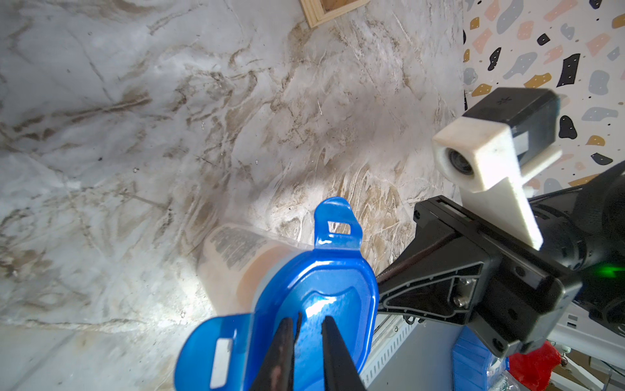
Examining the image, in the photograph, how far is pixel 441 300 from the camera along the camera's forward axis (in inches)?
6.43

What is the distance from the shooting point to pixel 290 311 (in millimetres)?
98

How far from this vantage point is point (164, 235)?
189 mm

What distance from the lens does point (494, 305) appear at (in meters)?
0.147

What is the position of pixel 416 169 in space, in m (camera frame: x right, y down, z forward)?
(0.214, -0.063, 0.433)

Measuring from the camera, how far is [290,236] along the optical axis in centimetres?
26.7

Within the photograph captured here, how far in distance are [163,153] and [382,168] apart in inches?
12.05

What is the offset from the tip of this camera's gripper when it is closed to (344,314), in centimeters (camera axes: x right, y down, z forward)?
(1.9, 0.5, 2.2)

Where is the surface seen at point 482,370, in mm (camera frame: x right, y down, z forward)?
(458, 409, 573)

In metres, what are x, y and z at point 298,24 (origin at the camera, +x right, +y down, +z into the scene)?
(-0.012, -0.191, 0.249)

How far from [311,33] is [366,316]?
0.935 ft

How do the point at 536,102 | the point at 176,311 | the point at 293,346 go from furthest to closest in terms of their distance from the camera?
the point at 176,311
the point at 536,102
the point at 293,346

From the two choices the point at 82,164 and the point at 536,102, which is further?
the point at 82,164

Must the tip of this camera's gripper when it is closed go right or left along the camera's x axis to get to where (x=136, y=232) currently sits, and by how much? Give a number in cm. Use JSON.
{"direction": "left", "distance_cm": 13.9}

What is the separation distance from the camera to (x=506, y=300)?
13.9cm

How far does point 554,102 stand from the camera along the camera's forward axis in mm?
103

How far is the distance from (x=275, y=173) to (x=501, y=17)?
63.6cm

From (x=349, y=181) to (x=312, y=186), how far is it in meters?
0.068

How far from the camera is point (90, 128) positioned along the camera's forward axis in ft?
0.513

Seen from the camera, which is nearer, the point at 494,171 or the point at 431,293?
the point at 494,171

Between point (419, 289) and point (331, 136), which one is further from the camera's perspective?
point (331, 136)

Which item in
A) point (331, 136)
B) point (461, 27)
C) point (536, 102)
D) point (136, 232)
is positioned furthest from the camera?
point (461, 27)

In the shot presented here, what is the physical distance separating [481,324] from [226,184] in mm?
233

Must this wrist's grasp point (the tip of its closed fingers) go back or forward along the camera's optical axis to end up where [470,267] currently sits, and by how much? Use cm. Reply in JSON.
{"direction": "forward", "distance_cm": 4.8}

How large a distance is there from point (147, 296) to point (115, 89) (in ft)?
0.507

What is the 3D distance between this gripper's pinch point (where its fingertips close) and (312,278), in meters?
0.019

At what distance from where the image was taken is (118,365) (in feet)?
0.580
